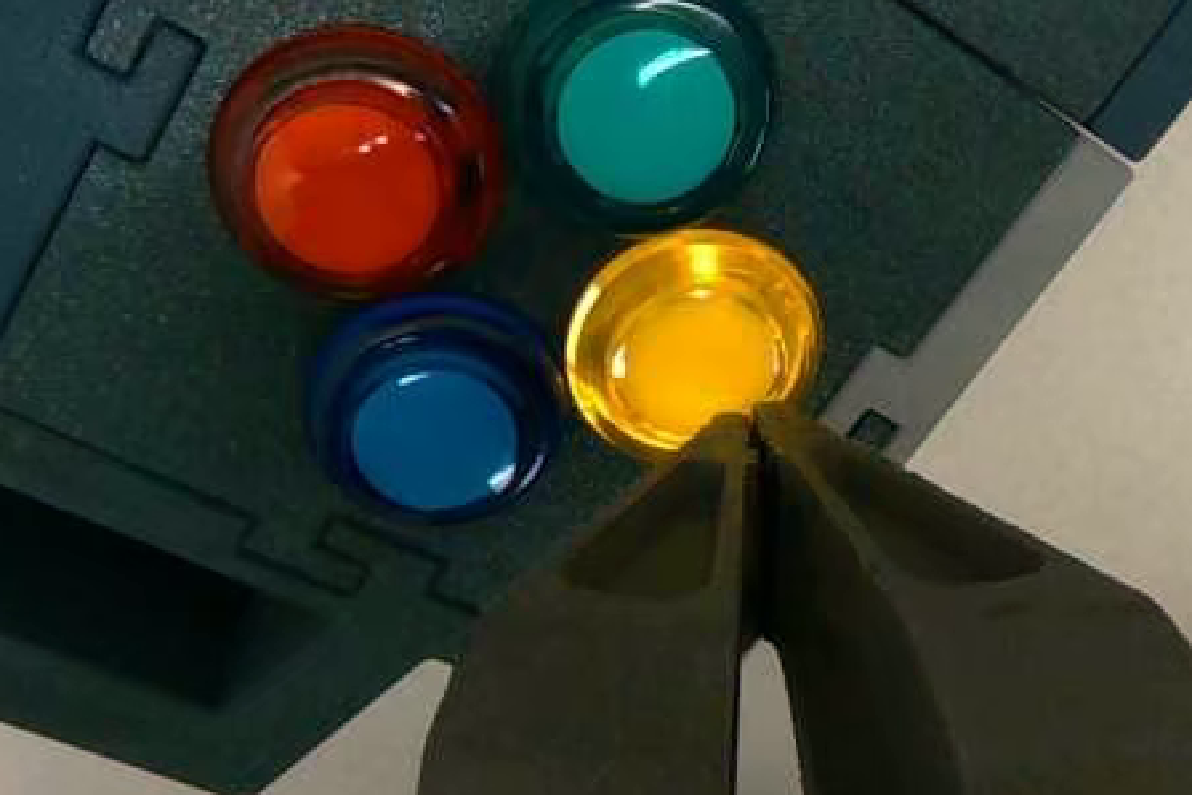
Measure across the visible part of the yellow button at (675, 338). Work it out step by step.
Physical size ≈ 3.3 cm
Opposite edges: (568, 385), (805, 282)
Size in pixels = sqrt((805 - 568)^2 + (385 - 282)^2) = 258 px
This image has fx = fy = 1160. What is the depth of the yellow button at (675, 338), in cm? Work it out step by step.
Depth = focal length * physical size / size in pixels = 1160 * 3.3 / 258 = 14.8 cm
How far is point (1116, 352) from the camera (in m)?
0.265
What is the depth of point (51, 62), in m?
0.125
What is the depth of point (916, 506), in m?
0.103
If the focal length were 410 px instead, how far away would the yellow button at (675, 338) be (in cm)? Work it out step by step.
Depth = focal length * physical size / size in pixels = 410 * 3.3 / 258 = 5.2 cm
